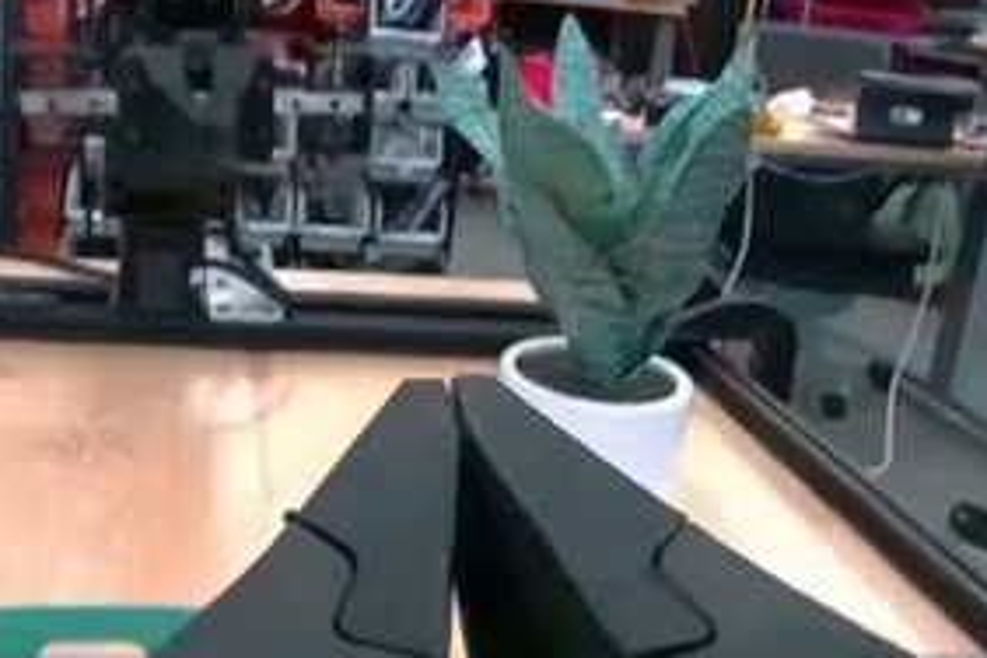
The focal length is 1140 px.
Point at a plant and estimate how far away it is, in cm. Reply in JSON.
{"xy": [614, 211], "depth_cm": 49.5}
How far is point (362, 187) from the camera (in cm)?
243.5
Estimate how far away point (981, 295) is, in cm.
300.0
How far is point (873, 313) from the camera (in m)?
3.453
